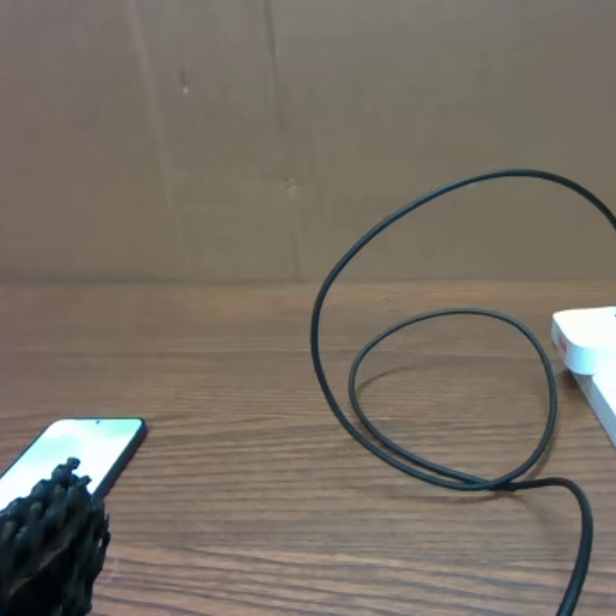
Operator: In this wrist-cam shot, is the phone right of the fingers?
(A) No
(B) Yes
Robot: A
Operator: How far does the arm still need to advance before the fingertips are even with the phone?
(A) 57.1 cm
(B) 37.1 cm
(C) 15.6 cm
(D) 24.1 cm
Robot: D
